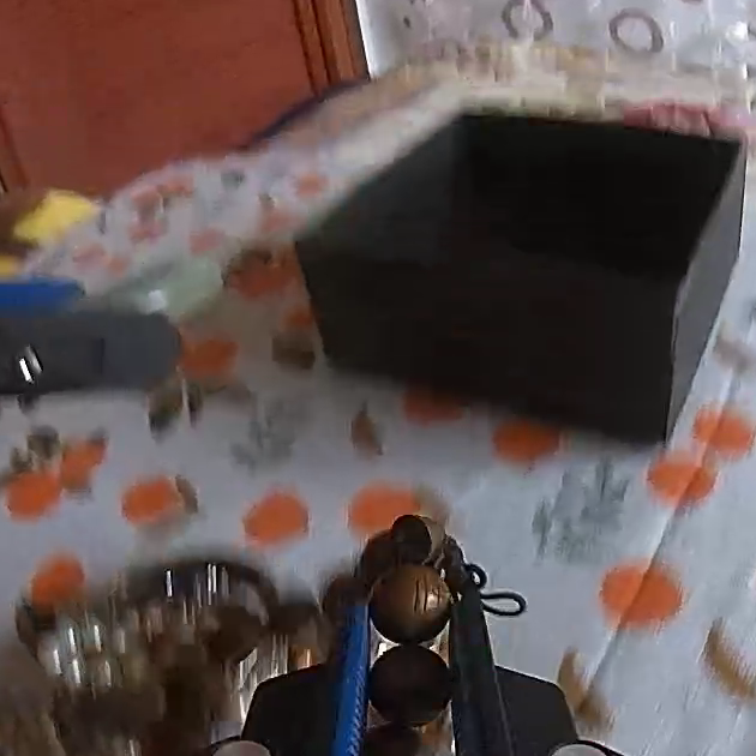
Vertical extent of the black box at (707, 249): 0.06 m
